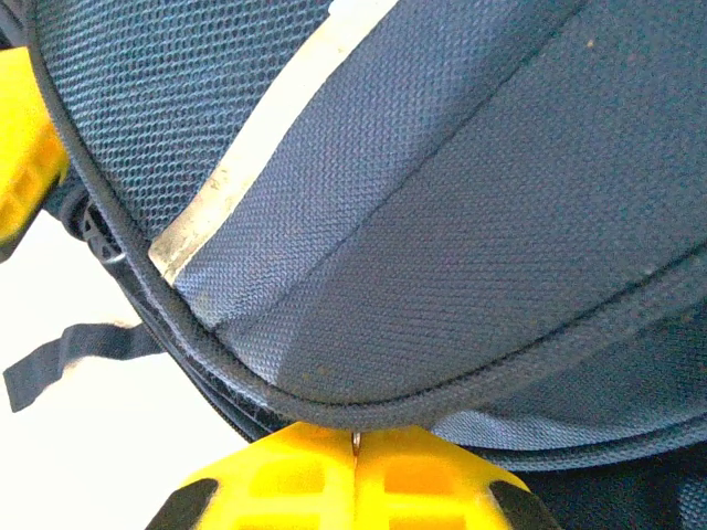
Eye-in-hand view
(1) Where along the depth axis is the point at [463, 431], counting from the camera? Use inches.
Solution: About 4.1 inches.
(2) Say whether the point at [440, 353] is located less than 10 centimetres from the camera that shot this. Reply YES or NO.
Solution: YES.
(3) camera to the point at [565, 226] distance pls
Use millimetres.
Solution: About 64 millimetres.
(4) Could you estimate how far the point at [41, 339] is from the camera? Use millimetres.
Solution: About 237 millimetres.
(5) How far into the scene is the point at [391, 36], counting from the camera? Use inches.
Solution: About 2.7 inches.
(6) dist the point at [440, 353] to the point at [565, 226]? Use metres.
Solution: About 0.027 metres.
